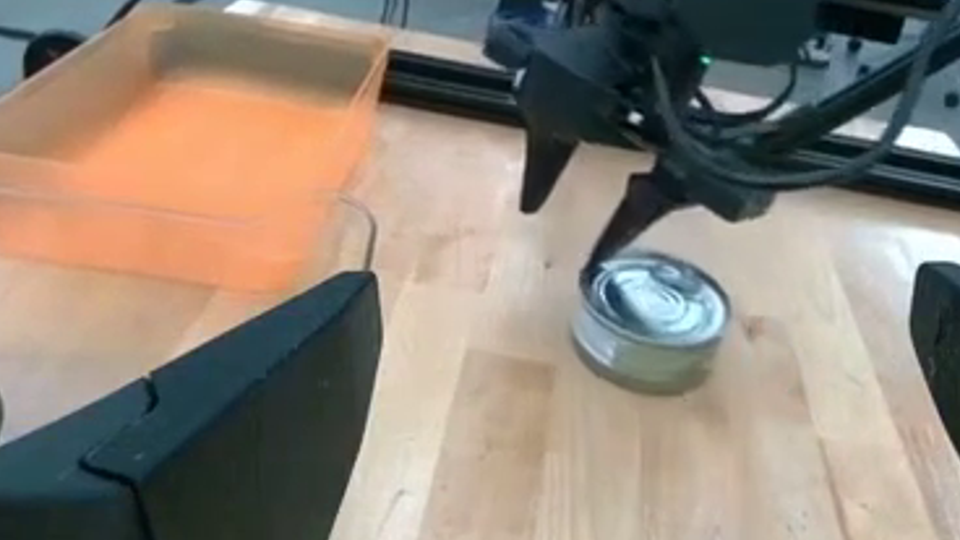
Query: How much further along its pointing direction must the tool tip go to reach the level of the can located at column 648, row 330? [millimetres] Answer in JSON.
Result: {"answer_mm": 290}
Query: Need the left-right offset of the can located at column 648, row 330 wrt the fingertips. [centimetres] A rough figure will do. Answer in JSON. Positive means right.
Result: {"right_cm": 3}
